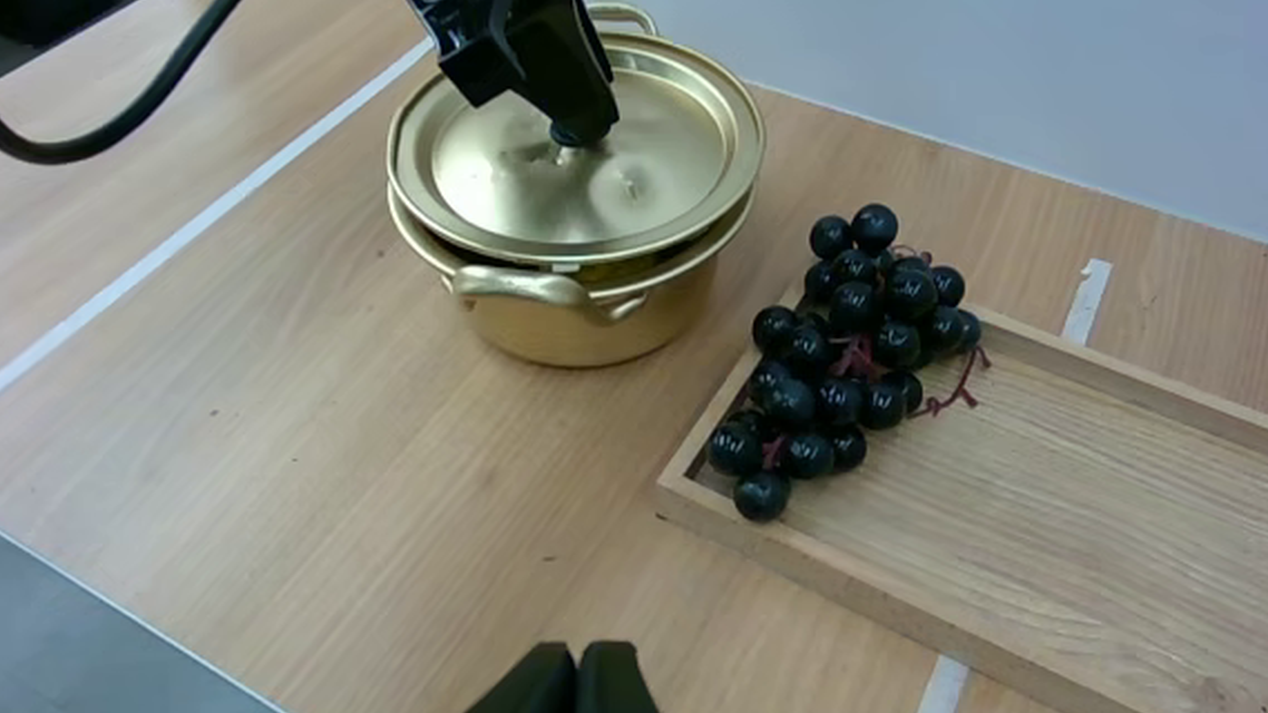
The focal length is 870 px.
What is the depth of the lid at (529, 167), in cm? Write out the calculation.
Real size ≈ 16.6 cm
Endpoints: (403, 202), (754, 107)
Size in pixels = √((754 - 403)² + (202 - 107)²) = 364 px
Distance from the camera = focal length · real size / size in pixels = 870 · 16.6 / 364 = 39.7 cm
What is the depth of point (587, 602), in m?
0.343
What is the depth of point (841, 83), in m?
0.522
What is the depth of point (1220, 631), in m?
0.326
